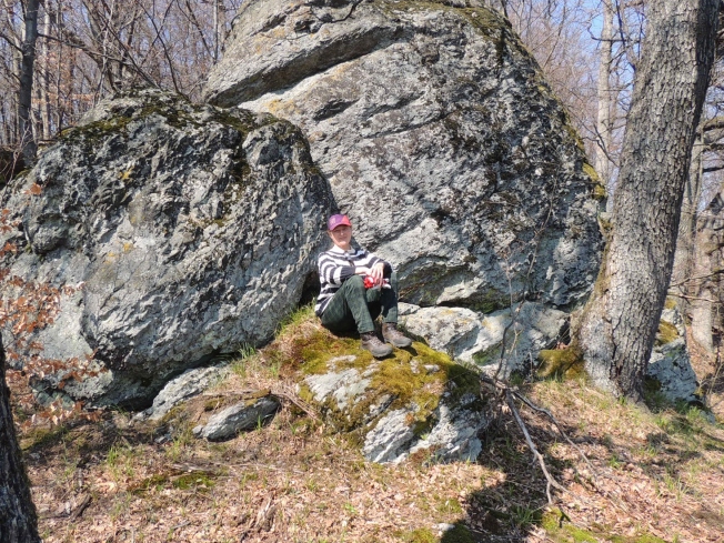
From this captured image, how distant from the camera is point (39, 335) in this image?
462cm

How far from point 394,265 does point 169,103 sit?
10.1 feet

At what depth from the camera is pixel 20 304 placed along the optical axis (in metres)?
4.53

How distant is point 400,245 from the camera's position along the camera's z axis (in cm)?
594

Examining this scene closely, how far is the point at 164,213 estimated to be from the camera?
4.85 m

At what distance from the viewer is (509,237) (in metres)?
6.19

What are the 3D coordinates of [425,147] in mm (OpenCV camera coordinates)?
(762, -1498, 6124)

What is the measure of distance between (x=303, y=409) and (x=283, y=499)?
3.01ft

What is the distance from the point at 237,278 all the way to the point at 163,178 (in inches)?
48.9

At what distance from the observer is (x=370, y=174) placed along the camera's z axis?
19.7ft

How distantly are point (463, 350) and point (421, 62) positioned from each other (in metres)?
3.63

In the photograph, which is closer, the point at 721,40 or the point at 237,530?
the point at 237,530

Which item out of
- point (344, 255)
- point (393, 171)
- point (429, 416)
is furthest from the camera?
point (393, 171)

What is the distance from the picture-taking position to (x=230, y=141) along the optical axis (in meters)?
5.30

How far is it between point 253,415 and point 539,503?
2.39 meters

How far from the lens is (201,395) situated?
456 centimetres

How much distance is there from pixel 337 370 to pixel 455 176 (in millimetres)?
2912

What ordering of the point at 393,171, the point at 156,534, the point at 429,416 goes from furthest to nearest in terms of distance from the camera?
the point at 393,171 > the point at 429,416 > the point at 156,534

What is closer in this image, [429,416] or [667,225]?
[429,416]

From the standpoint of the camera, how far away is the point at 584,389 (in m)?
5.87

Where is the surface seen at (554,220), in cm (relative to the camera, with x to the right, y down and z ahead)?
(241, -64, 647)

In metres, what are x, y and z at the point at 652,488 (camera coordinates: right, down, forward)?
(2.45, 1.83, 4.40)
